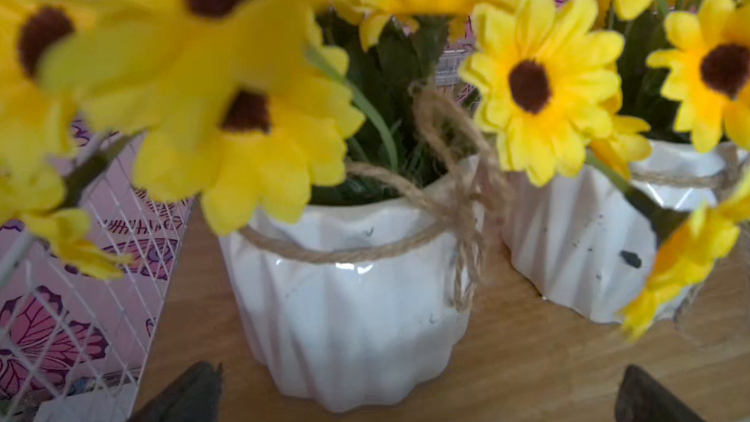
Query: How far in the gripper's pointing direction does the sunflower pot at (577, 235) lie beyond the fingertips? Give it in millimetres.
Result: 60 millimetres
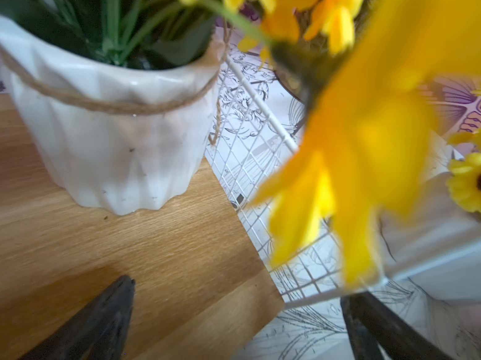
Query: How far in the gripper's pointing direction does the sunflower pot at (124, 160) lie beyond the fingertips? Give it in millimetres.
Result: 18 millimetres
